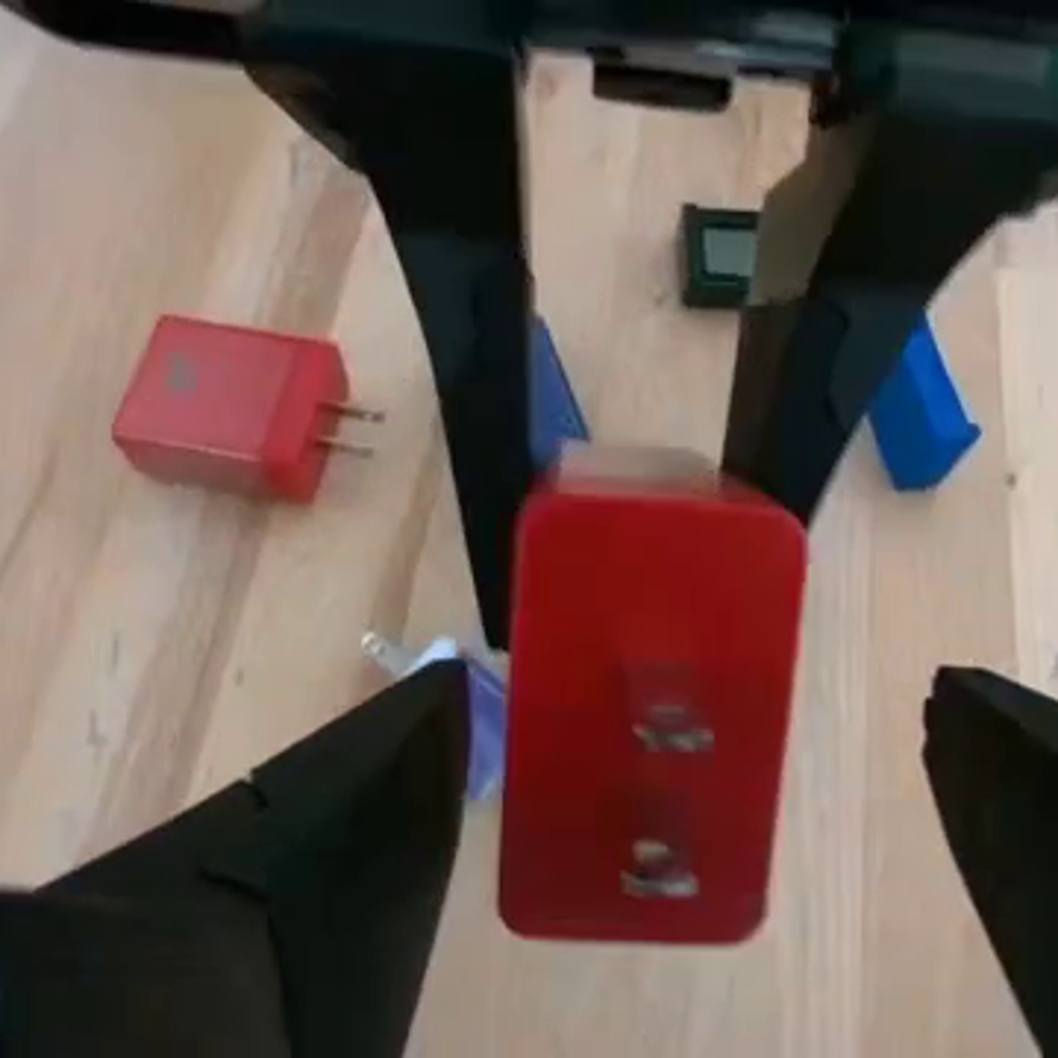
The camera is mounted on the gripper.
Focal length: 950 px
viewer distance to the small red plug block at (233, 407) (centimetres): 27
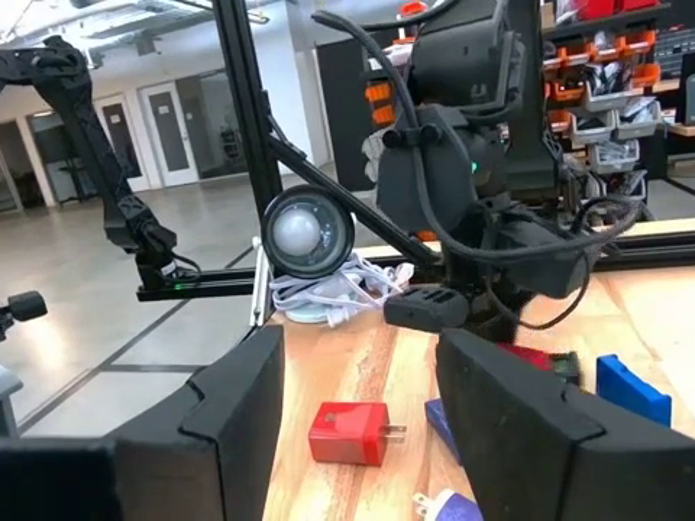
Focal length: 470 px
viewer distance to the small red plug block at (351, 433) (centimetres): 36
